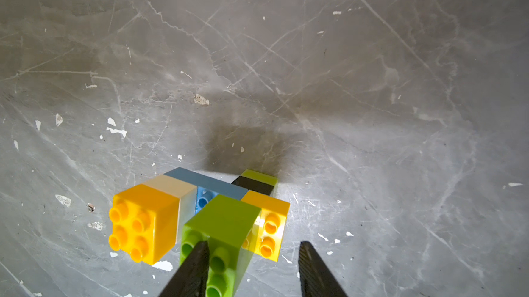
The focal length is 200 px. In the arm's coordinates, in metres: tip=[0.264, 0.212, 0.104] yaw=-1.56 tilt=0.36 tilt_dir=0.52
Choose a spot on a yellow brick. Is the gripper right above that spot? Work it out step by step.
Yellow brick: at (271, 220)
Spot straight below the gripper: (257, 228)
Offset right in the image ≈ 0.007 m
Offset up in the image ≈ 0.003 m
Image right, in the arm's axes = (cos(yaw), sin(yaw)) = (cos(-1.56), sin(-1.56)) = (0.011, -1.000)
Image up, in the arm's axes = (-sin(yaw), cos(yaw)) = (1.000, 0.011)
Move = offset right × image right + offset up × image up = 0.007 × (0.011, -1.000) + 0.003 × (1.000, 0.011) = (0.003, -0.007) m
Goal = tip + move = (0.264, 0.212) + (0.003, -0.007) = (0.267, 0.205) m
Length of the move = √(0.003² + (-0.007)²) = 0.008 m
Lined up (within 0.02 m)? 0.008 < 0.02, so yes
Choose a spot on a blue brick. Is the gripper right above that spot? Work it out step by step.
Blue brick: at (212, 187)
Spot straight below the gripper: (257, 228)
Offset right in the image ≈ -0.034 m
Offset up in the image ≈ 0.013 m
Image right, in the arm's axes = (cos(yaw), sin(yaw)) = (cos(-1.56), sin(-1.56)) = (0.011, -1.000)
Image up, in the arm's axes = (-sin(yaw), cos(yaw)) = (1.000, 0.011)
Move = offset right × image right + offset up × image up = -0.034 × (0.011, -1.000) + 0.013 × (1.000, 0.011) = (0.013, 0.034) m
Goal = tip + move = (0.264, 0.212) + (0.013, 0.034) = (0.277, 0.246) m
Length of the move = √(0.013² + 0.034²) = 0.036 m
Lined up (within 0.02 m)? 0.036 ≥ 0.02, so no
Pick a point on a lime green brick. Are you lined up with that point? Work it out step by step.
Lime green brick: at (252, 174)
Spot straight below the gripper: (257, 228)
Offset right in the image ≈ -0.016 m
Offset up in the image ≈ 0.007 m
Image right, in the arm's axes = (cos(yaw), sin(yaw)) = (cos(-1.56), sin(-1.56)) = (0.011, -1.000)
Image up, in the arm's axes = (-sin(yaw), cos(yaw)) = (1.000, 0.011)
Move = offset right × image right + offset up × image up = -0.016 × (0.011, -1.000) + 0.007 × (1.000, 0.011) = (0.007, 0.016) m
Goal = tip + move = (0.264, 0.212) + (0.007, 0.016) = (0.271, 0.228) m
Length of the move = √(0.007² + 0.016²) = 0.017 m
Lined up (within 0.02 m)? 0.017 < 0.02, so yes
